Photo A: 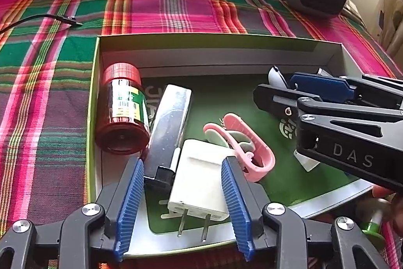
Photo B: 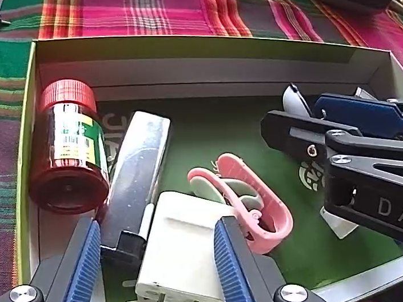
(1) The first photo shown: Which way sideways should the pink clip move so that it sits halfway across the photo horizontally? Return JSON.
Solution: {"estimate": "left"}
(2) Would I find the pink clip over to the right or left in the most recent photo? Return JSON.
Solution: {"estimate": "right"}
